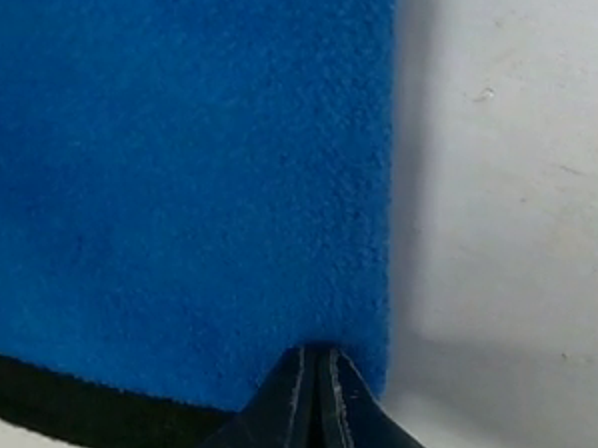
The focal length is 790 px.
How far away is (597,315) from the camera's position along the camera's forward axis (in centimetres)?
13.7

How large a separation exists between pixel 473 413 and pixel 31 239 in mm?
99

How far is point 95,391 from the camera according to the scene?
18.3 centimetres

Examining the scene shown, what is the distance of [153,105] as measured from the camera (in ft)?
0.481

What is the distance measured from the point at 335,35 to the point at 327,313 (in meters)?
0.052

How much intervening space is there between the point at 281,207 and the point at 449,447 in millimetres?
61

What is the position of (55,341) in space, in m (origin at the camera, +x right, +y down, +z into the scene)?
(-0.056, 0.027, 0.180)

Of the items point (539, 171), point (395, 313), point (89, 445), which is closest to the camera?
point (539, 171)

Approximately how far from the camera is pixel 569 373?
143 millimetres

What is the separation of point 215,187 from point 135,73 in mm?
25

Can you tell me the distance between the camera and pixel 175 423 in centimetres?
17.8

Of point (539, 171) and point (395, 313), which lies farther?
point (395, 313)

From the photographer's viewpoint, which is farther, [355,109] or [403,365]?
[403,365]

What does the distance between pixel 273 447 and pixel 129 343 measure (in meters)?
0.085

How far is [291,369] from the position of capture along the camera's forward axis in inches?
5.02

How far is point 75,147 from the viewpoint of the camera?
6.13 inches

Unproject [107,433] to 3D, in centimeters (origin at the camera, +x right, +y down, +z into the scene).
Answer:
(-4.6, 5.0, 18.6)

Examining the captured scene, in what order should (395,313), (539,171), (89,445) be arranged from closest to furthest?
(539,171) < (395,313) < (89,445)

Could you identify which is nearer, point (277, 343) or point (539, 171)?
point (539, 171)

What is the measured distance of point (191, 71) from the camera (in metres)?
0.142

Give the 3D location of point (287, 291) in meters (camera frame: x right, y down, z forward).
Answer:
(-0.002, 0.013, 0.152)

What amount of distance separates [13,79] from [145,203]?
0.035 m

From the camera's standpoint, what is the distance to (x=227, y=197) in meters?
0.149
